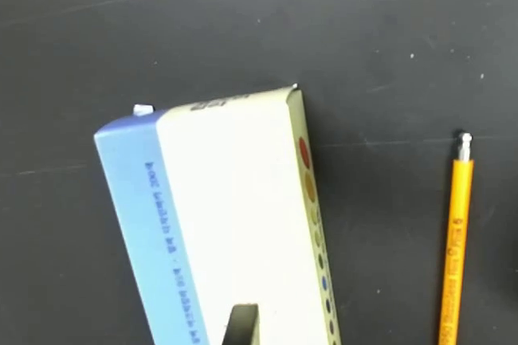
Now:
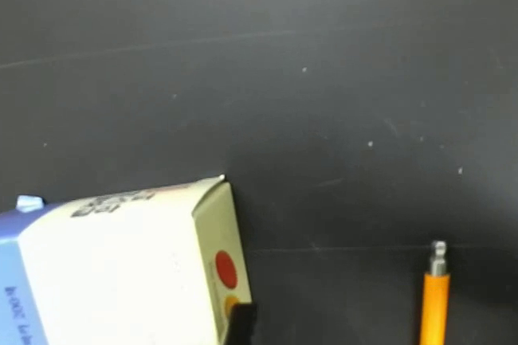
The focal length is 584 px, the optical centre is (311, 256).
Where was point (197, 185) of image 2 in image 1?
[278, 90]
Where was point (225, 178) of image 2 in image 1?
[298, 87]
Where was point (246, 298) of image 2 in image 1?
[313, 182]
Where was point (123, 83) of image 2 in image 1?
[219, 11]
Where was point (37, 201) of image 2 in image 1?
[149, 108]
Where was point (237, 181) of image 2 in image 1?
[307, 89]
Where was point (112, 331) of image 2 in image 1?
[224, 195]
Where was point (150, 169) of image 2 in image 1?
[238, 81]
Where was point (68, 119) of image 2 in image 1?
[174, 42]
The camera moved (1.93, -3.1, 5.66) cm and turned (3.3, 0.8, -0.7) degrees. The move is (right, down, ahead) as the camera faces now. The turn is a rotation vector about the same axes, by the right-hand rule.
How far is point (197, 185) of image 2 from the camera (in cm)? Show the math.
Same point in image 1: (278, 90)
Lens distortion: small
With the camera's turn undone = (278, 90) rotated by (-3.3, -0.8, 0.7) degrees = (272, 125)
Parallax in x = 272 - 197 = 75 px
Pixels from centre = 272 - 311 = -39 px
Depth = (focal length * move right - pixels from centre * move ahead) / parallax = (584 * 1.93 - (-39) * 5.66) / 75 = (1127.12 - (-220.74)) / 75 = 1347.86 / 75 = 18.0 cm
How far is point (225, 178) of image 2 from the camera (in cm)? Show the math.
Same point in image 1: (298, 87)
Lens distortion: small
With the camera's turn undone = (298, 87) rotated by (-3.3, -0.8, 0.7) degrees = (292, 123)
Parallax in x = 292 - 225 = 67 px
Pixels from centre = 292 - 311 = -19 px
Depth = (focal length * move right - pixels from centre * move ahead) / parallax = (584 * 1.93 - (-19) * 5.66) / 67 = (1127.12 - (-107.54)) / 67 = 1234.66 / 67 = 18.4 cm
